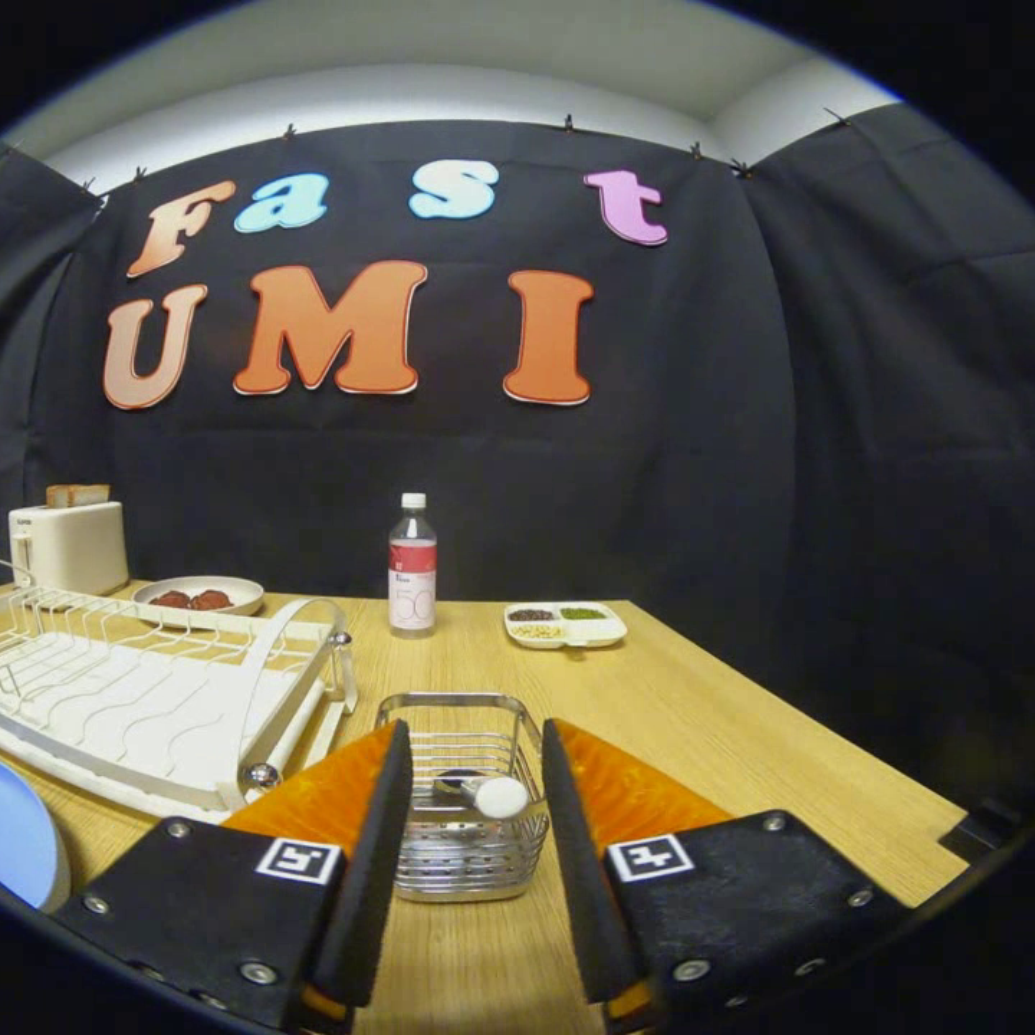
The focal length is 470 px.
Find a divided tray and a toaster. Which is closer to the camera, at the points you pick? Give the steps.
Divided tray: at (565, 624), depth: about 55.4 cm
Toaster: at (69, 544), depth: about 47.5 cm
Comparison: 47.5 < 55.4
Closer: toaster
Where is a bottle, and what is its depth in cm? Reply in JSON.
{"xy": [411, 564], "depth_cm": 53.8}
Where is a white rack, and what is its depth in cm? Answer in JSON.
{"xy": [115, 690], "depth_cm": 29.9}
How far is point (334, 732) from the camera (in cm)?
30.4
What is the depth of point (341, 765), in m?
0.11
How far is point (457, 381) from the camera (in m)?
0.75
